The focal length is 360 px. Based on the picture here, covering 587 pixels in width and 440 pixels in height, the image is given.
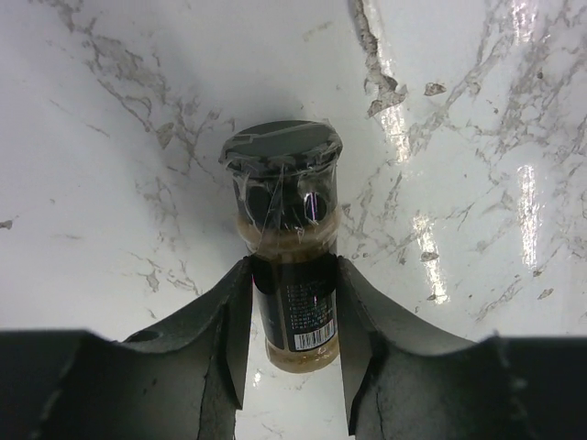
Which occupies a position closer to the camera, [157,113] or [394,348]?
[394,348]

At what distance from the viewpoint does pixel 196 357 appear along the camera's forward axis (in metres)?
0.062

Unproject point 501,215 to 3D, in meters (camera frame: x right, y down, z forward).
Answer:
(0.108, -0.003, 0.190)

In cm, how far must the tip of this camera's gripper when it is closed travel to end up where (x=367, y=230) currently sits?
4.8

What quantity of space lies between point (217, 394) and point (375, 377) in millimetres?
34

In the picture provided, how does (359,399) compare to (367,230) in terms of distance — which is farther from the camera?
(367,230)

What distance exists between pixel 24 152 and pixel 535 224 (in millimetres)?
243

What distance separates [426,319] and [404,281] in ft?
0.134

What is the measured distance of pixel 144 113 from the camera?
13.0cm

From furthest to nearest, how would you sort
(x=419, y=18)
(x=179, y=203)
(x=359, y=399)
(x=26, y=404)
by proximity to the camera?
(x=179, y=203) > (x=419, y=18) > (x=359, y=399) > (x=26, y=404)

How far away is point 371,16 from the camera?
0.127m

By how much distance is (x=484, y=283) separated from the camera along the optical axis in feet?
0.715

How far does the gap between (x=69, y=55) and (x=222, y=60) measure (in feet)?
0.161

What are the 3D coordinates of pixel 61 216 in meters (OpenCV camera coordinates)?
(-0.096, -0.002, 0.144)

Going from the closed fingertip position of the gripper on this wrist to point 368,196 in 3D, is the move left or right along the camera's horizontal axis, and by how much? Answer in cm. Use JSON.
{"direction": "right", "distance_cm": 3.4}

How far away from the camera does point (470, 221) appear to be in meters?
0.189

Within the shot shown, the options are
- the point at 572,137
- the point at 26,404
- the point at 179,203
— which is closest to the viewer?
the point at 26,404

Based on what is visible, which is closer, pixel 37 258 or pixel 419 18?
pixel 419 18

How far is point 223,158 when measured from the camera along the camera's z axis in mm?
119

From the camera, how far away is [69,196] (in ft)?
0.460

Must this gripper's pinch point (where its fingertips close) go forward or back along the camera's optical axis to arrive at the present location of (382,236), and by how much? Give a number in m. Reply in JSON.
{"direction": "forward", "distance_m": 0.033}

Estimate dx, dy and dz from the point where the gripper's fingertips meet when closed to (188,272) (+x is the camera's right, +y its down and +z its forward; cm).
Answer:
(-5.1, 0.6, 2.2)

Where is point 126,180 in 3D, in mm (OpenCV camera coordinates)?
(-68, -16, 141)

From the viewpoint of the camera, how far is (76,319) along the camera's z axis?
173mm

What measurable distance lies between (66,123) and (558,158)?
0.713 ft

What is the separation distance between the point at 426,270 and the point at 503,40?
0.117 m

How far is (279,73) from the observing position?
131mm
